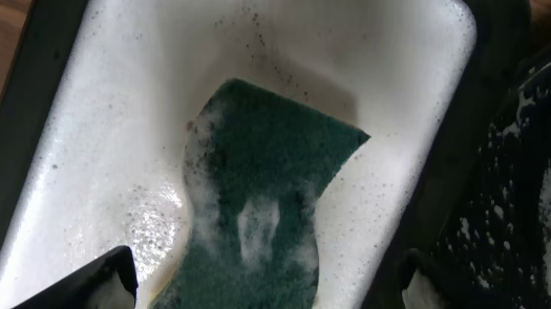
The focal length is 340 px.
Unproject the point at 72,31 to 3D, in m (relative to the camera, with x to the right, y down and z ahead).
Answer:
(-0.094, -0.057, 0.153)

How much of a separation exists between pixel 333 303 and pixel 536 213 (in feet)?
0.426

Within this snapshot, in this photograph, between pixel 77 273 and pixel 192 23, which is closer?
pixel 77 273

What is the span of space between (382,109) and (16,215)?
0.188 metres

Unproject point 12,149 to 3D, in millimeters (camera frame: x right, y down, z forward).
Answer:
(-124, -2, 156)

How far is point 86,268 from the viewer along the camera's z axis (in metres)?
0.076

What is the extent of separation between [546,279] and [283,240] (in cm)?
17.0

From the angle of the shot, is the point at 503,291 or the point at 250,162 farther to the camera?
the point at 503,291

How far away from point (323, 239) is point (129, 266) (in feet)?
0.358

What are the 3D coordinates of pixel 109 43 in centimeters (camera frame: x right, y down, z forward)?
(-7.8, -5.2, 15.6)

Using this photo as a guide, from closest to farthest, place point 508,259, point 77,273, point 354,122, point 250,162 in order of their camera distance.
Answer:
point 77,273, point 250,162, point 354,122, point 508,259

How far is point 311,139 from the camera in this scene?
15.0cm

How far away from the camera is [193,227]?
153mm

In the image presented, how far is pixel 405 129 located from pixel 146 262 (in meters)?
0.149

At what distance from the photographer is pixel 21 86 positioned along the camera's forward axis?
152 mm

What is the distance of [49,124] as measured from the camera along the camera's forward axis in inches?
6.21

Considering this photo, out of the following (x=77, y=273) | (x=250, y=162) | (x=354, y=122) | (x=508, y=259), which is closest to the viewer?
(x=77, y=273)

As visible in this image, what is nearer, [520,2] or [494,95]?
[520,2]

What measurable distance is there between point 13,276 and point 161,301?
7.9 cm

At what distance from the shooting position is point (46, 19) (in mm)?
149

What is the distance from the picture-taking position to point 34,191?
161mm

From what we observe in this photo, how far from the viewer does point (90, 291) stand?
0.238 feet

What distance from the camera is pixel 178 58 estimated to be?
0.160m
